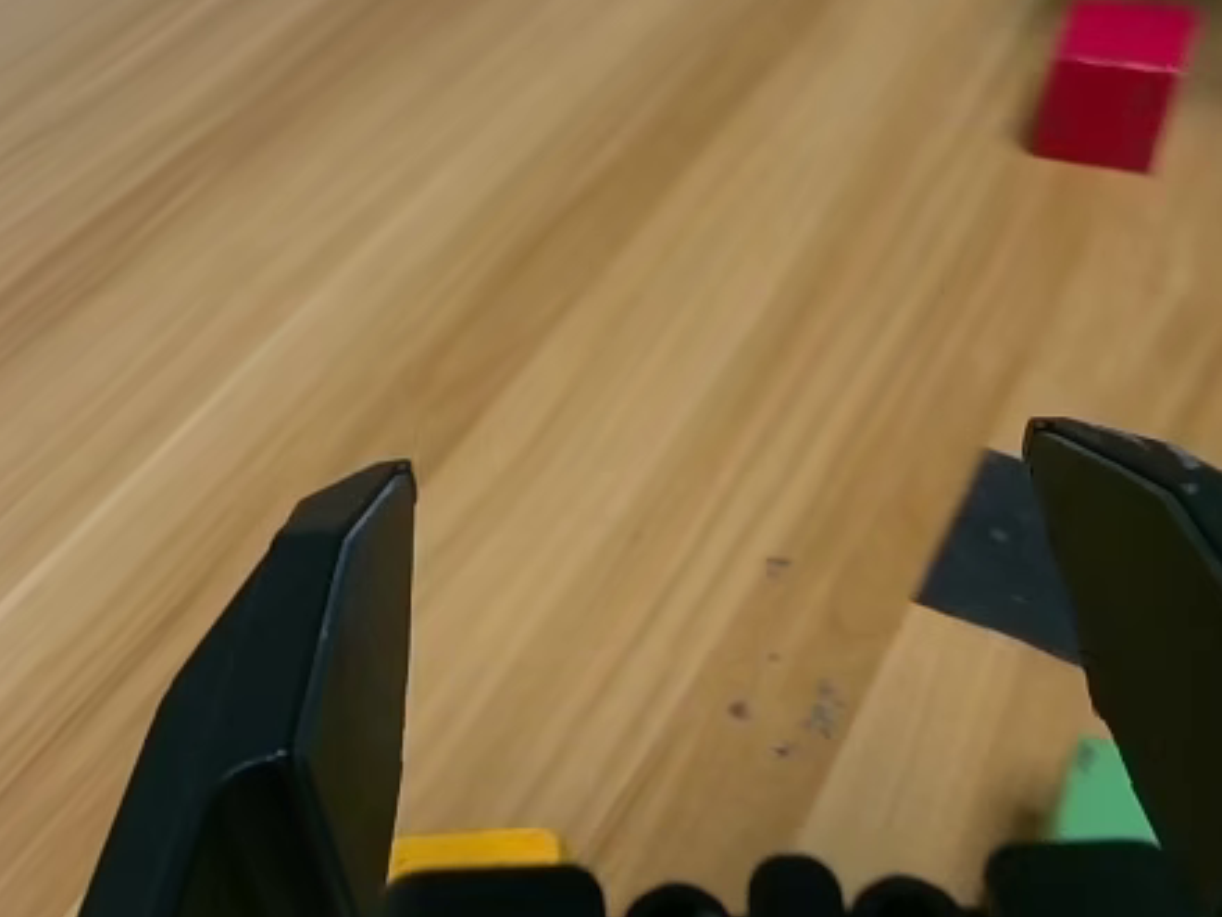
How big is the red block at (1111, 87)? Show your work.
Real span ≈ 5.2 cm
Endpoints: (1088, 162), (1138, 3)
Span in pixels = √((1138 - 1088)² + (162 - 3)²) = 167 px
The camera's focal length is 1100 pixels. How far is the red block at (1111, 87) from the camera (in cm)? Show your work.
Distance from the camera = focal length × real span / span in pixels = 1100 × 5.2 / 167 = 34.3 cm
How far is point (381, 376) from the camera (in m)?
0.343
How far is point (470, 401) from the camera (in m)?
0.333
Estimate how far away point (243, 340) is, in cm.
35.5
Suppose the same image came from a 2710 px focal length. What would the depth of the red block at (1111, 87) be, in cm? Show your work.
Distance from the camera = focal length × real span / span in pixels = 2710 × 5.2 / 167 = 84.4 cm
